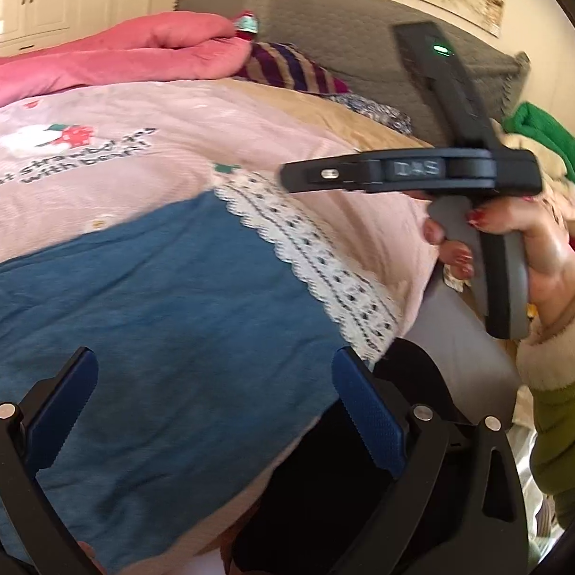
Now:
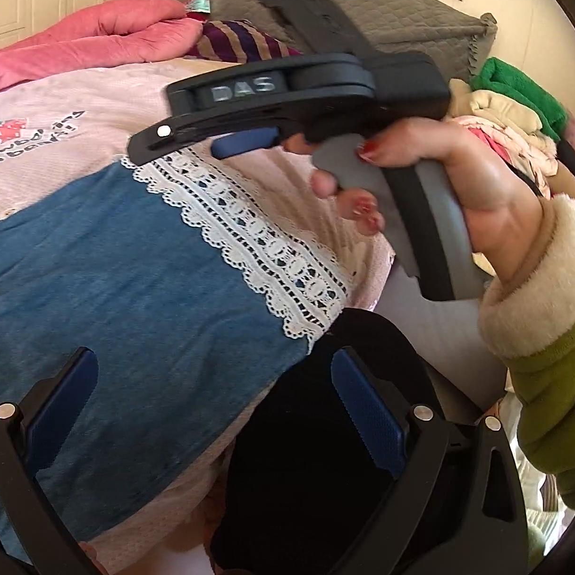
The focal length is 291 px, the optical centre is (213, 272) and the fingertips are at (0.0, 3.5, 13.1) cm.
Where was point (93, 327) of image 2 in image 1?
[206, 343]
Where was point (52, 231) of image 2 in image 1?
[159, 251]
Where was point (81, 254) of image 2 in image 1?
[192, 278]
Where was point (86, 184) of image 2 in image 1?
[183, 209]
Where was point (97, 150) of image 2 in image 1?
[178, 173]
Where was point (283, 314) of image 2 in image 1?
[352, 340]
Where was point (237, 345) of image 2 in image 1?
[319, 364]
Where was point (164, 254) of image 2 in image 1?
[266, 284]
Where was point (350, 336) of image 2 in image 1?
[397, 361]
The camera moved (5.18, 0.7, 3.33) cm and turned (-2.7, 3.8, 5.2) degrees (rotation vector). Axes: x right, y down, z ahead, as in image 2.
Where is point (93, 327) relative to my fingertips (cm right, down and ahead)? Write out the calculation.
Match in image 1: (206, 343)
Lens distortion: too large to triangulate
Depth by eye: about 14.5 cm
Right of the camera: about -6.4 cm
Down from the camera: about 3.0 cm
Offset = (right, down, depth) - fingertips = (-6.4, 3.0, 14.5) - (0.0, 3.5, 13.1) = (-6.4, -0.5, 1.4) cm
Between the fingers? no
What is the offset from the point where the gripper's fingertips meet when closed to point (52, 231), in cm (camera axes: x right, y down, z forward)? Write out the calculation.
Match in image 1: (159, 251)
Lens distortion: too large to triangulate
Depth by eye: about 17.7 cm
Right of the camera: about -11.0 cm
Down from the camera: about -2.8 cm
Offset = (right, down, depth) - fingertips = (-11.0, -2.8, 17.7) - (0.0, 3.5, 13.1) = (-11.0, -6.3, 4.6) cm
Between the fingers? no
